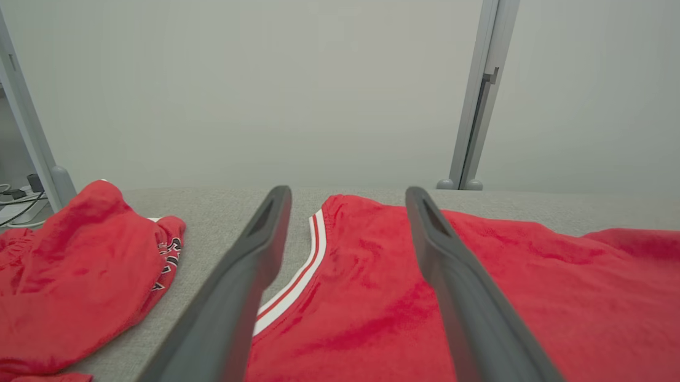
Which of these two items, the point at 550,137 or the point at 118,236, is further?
the point at 550,137

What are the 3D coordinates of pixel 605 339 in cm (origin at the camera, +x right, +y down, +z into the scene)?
(18.4, 10.4, 19.6)

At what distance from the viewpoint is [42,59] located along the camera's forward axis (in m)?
0.651

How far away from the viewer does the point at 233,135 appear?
2.345ft

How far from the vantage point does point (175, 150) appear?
745 millimetres

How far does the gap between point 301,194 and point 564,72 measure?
61.2cm

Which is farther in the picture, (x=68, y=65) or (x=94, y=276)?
(x=68, y=65)

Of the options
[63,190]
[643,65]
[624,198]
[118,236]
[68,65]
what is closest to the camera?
[118,236]

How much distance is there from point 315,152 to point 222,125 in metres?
0.222

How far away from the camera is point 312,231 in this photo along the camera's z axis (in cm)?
31.0

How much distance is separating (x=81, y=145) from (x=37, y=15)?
295mm

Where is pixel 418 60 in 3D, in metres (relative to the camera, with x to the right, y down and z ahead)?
(0.163, -0.272, 0.601)

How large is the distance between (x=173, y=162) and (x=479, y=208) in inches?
28.07

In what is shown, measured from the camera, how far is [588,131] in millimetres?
647

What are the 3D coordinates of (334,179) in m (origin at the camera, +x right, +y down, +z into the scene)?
(-0.014, -0.030, 0.755)

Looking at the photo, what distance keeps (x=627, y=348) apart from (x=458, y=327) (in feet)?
0.743

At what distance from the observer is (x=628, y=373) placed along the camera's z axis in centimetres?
17.9

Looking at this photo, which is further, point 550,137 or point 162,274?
point 550,137

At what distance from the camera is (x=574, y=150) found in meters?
0.673

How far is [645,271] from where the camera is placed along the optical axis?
0.241 metres

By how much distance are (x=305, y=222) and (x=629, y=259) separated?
1.044 ft

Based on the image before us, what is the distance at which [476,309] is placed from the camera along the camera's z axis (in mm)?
64

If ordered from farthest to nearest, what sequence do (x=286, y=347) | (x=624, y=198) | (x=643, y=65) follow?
(x=643, y=65) → (x=624, y=198) → (x=286, y=347)
